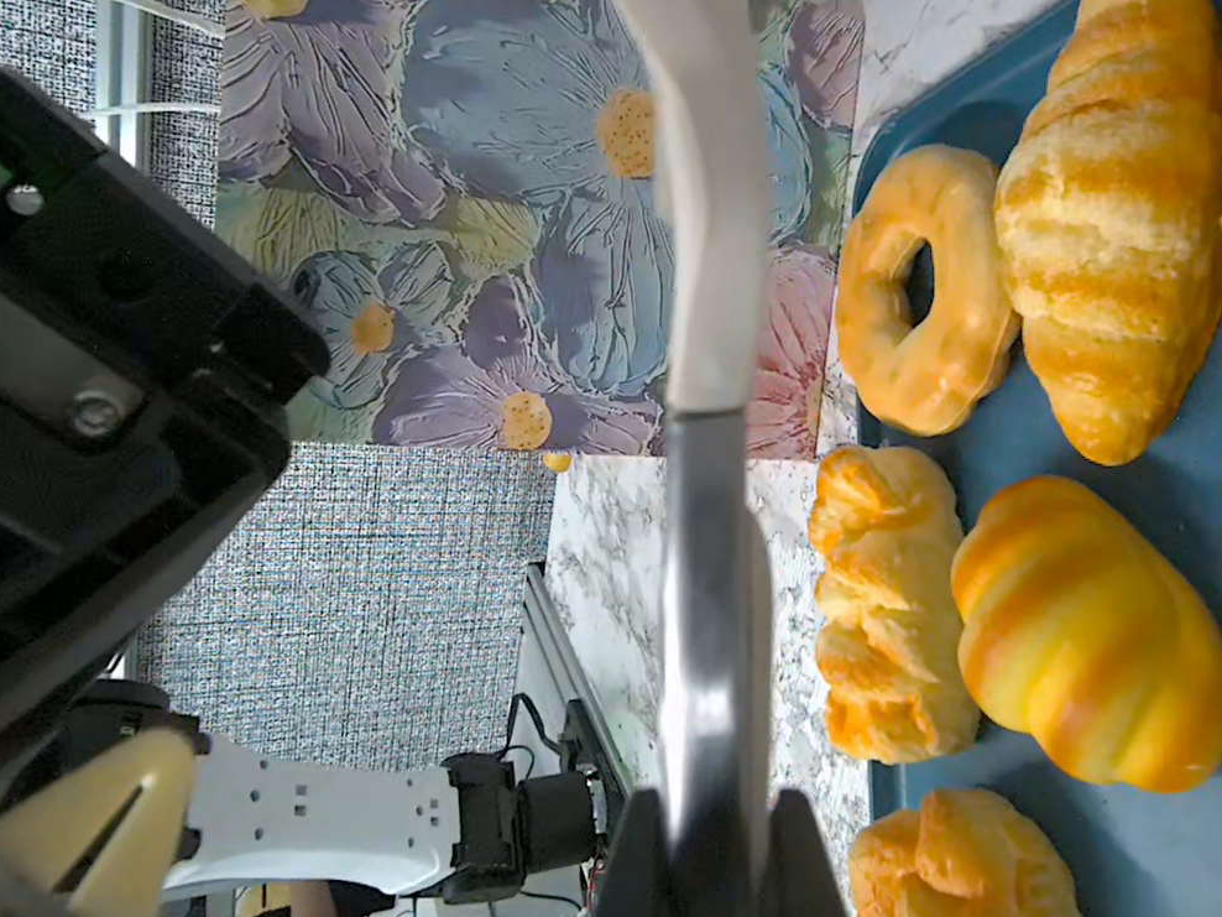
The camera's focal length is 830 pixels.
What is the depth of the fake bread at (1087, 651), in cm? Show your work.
Physical span: about 6.2 cm
Edge pixels: (1014, 730), (1169, 563)
Span in the image = sqrt((1169 - 1014)^2 + (730 - 563)^2) = 228 px
Depth = focal length * physical span / span in the image = 830 * 6.2 / 228 = 22.6 cm
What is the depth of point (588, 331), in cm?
36.4
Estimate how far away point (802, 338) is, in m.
0.416
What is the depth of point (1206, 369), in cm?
23.6
